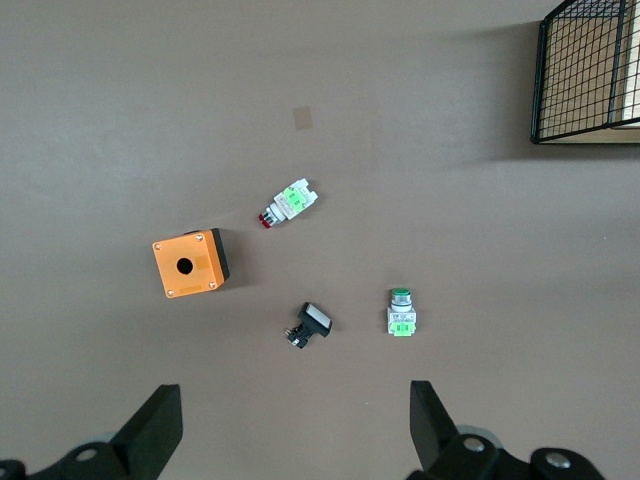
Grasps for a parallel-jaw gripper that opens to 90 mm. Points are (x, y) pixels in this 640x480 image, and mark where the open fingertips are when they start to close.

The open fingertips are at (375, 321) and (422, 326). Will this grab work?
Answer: Yes

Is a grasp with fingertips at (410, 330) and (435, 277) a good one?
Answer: No

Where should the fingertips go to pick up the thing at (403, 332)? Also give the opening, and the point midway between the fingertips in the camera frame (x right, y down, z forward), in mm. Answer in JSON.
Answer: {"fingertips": [[380, 309], [419, 310]], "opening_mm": 57, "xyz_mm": [112, 95, 563]}

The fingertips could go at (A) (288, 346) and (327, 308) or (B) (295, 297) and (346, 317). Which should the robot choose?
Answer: A

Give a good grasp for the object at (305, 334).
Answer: [[288, 312], [337, 334]]

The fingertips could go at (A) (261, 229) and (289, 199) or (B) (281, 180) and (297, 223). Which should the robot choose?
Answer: B

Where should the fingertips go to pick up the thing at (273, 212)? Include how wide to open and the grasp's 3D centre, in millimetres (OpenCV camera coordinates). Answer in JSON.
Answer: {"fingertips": [[275, 187], [299, 221]], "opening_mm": 57, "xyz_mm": [-49, -55, 544]}

